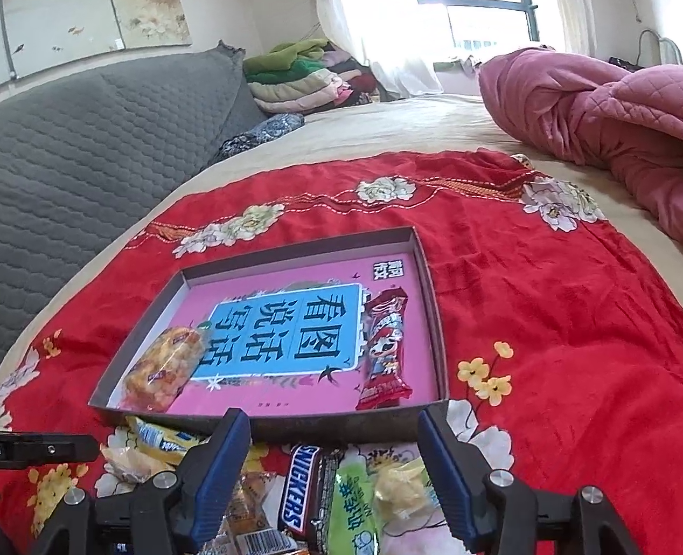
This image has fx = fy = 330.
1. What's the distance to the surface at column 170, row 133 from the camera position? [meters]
Roughly 1.024 metres from the viewpoint.
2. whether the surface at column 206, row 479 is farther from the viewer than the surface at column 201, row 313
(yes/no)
no
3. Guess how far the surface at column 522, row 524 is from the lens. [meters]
0.048 metres or so.
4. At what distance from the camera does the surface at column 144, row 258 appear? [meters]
0.529 metres.
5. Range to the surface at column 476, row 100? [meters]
I'd say 1.289 metres.
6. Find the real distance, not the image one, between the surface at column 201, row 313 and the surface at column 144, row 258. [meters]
My estimate is 0.279 metres.
